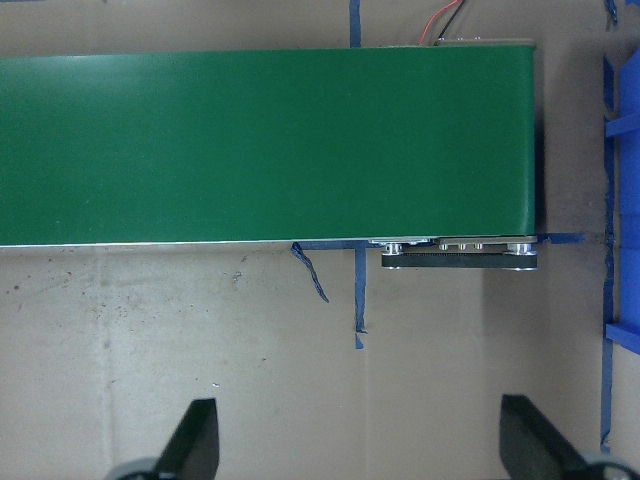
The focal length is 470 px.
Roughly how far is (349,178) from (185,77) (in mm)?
152

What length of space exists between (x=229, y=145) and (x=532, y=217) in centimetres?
24.9

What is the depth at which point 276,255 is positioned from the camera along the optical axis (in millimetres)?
444

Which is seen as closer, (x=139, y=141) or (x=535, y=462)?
(x=535, y=462)

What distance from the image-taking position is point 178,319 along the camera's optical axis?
447mm

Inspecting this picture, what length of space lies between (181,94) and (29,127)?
0.124 meters

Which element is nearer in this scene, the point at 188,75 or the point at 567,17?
the point at 188,75

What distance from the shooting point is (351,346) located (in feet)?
1.472

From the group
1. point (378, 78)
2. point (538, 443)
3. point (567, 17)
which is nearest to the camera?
point (538, 443)

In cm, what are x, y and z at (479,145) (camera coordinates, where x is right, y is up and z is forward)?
(12.5, 7.5, 36.9)

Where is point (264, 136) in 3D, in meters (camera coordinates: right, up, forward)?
(-0.046, 0.082, 0.369)

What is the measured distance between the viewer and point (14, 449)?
454 millimetres

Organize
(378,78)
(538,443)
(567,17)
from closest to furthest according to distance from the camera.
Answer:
(538,443)
(378,78)
(567,17)

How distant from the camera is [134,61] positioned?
36.6cm

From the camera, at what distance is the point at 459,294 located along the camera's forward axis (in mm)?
446

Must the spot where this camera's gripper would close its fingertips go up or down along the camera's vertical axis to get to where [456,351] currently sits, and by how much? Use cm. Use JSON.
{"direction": "down", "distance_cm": 5.0}

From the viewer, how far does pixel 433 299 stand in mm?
446

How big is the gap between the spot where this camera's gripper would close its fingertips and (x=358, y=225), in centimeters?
22.3

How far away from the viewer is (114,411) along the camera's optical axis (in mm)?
452

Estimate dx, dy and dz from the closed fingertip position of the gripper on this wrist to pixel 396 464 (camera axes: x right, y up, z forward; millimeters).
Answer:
(61, -162, 294)

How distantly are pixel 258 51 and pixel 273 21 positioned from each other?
0.285 feet

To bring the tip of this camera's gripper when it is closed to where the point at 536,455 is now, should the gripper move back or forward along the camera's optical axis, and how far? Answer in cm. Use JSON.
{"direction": "back", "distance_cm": 4.0}

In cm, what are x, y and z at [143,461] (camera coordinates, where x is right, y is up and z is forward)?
(-17.5, -21.7, 45.5)

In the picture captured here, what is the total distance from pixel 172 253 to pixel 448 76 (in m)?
0.291

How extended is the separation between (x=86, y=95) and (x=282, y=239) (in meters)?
0.192

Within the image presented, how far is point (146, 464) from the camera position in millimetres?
453
